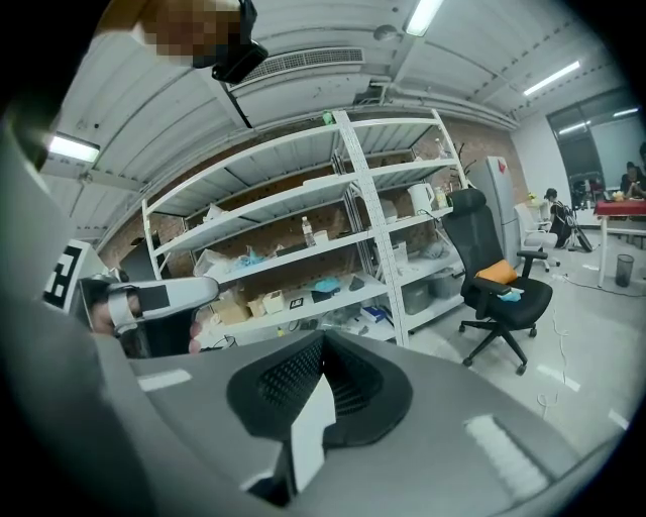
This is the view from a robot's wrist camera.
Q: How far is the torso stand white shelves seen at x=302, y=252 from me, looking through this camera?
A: 1.01 m
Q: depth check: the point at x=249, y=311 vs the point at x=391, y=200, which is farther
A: The point at x=391, y=200
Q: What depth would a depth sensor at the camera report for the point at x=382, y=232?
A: 1.01 m
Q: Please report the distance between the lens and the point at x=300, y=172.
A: 1.50 m
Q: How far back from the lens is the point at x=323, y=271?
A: 1.68 m
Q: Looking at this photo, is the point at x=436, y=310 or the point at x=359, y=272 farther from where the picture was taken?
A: The point at x=359, y=272
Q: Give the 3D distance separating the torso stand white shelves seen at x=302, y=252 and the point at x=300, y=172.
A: 1.01 m
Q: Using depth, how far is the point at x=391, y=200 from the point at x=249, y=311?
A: 1.85 m
